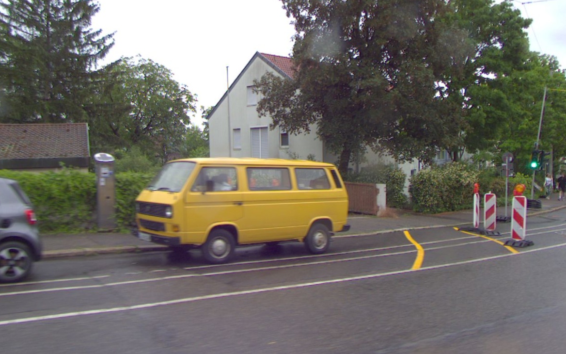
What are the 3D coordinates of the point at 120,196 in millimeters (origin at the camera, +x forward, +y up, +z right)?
(11349, -455, -3989)

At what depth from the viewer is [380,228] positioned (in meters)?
14.6

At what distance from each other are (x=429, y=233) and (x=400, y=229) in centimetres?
78

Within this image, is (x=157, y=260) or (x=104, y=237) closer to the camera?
(x=157, y=260)

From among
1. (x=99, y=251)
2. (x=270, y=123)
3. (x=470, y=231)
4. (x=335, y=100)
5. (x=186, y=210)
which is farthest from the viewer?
(x=270, y=123)

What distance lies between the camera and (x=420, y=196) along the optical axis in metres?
20.9

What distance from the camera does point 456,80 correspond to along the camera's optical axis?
1040 inches

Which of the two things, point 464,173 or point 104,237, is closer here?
point 104,237

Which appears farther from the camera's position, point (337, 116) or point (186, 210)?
point (337, 116)

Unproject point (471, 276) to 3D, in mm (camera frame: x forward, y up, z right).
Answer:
(7809, -1485, 2902)

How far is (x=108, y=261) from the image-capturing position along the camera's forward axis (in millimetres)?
10958

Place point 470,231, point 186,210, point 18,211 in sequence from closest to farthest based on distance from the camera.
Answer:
point 18,211
point 186,210
point 470,231

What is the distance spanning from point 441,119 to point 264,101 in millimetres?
8676

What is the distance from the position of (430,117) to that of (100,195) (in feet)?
53.6

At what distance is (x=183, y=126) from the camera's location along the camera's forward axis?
56429 millimetres

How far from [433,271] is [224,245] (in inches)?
141

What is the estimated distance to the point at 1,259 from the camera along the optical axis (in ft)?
21.0

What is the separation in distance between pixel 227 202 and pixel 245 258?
1.06 meters

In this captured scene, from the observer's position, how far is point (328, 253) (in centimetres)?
984

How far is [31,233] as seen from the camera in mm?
6554

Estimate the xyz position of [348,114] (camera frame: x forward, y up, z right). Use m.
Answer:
(27.13, 3.36, 3.54)

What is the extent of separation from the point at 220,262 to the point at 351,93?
13915mm

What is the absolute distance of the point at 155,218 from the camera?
839 centimetres
